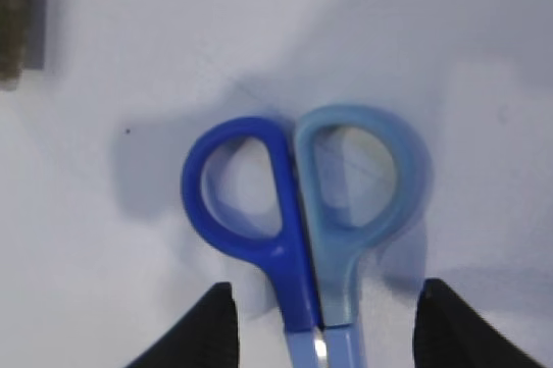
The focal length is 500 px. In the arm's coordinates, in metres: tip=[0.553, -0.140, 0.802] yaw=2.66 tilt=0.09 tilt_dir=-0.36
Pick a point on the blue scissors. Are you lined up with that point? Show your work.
Blue scissors: pixel (306, 260)
Going straight down, the gripper lands at: (324, 290)
Gap right in the image ≈ -0.005 m
Gap up in the image ≈ 0.008 m
Image right, in the arm's axes = (cos(yaw), sin(yaw)) = (cos(2.66), sin(2.66)) = (-0.886, 0.463)
Image up, in the arm's axes = (-sin(yaw), cos(yaw)) = (-0.463, -0.886)
Move = gap right × image right + gap up × image up = -0.005 × (-0.886, 0.463) + 0.008 × (-0.463, -0.886) = (0.001, -0.009) m
New position = tip + move = (0.553, -0.140) + (0.001, -0.009) = (0.554, -0.149) m
Distance to move = √(0.001² + (-0.009)²) = 0.009 m
Lined up (within 0.02 m)? 0.009 < 0.02, so yes
